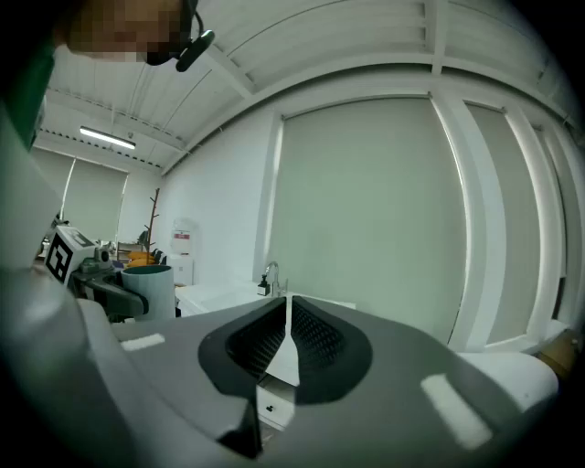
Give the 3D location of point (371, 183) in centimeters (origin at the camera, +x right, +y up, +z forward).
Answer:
(58.2, 35.4, 90.4)

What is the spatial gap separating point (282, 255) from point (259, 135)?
1.267 meters

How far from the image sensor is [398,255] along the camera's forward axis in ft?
2.518

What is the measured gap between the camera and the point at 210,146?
179.3 cm

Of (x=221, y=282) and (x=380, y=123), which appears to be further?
(x=221, y=282)

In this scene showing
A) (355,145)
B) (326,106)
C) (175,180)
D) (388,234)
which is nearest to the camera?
(388,234)

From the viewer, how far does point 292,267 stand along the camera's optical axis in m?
1.100

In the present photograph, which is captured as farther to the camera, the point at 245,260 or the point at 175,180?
the point at 175,180

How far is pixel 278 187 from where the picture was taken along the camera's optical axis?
50.03 inches

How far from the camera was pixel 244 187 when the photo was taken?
1.276 metres

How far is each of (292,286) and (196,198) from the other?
177.7 centimetres

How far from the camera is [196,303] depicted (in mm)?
678

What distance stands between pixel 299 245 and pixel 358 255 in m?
0.455

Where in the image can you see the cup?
(151, 289)

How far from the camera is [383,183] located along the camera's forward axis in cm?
86.5

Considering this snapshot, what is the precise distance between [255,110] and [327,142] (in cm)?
113.2

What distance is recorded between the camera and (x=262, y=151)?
122.9cm

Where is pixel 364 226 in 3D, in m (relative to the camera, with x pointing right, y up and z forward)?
(0.500, 0.036, 0.896)
